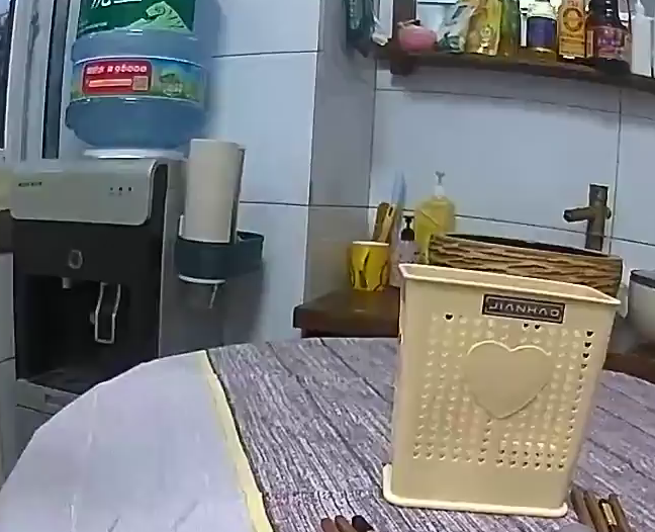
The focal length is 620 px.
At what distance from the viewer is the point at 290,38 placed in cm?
113.9

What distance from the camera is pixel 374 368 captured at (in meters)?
0.72

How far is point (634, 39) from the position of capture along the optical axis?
3.999 feet

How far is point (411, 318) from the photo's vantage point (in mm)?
375

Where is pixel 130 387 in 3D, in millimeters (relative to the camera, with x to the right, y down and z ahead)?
(-193, 116, 580)

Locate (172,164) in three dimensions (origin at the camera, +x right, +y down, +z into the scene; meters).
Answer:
(-0.244, -0.169, 0.970)

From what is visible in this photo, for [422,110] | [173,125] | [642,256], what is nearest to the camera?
[173,125]

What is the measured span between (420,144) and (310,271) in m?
0.49

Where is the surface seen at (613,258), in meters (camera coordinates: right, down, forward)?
(0.519, -0.033, 1.052)

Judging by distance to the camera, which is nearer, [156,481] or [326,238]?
[156,481]

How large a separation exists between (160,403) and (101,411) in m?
0.06

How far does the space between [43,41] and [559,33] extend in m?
1.09

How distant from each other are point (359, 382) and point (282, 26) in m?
0.77

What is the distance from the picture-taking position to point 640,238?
1.33 m

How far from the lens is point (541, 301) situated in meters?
0.37

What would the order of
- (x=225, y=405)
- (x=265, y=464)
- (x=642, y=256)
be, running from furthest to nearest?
1. (x=642, y=256)
2. (x=225, y=405)
3. (x=265, y=464)

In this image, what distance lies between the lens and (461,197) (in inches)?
57.35

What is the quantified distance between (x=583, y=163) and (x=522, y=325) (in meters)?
1.14

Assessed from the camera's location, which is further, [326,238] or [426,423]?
[326,238]

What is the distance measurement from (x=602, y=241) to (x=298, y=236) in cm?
71.9

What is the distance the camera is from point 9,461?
106.3cm

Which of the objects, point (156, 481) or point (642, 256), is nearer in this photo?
point (156, 481)

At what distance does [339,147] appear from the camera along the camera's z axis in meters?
1.30
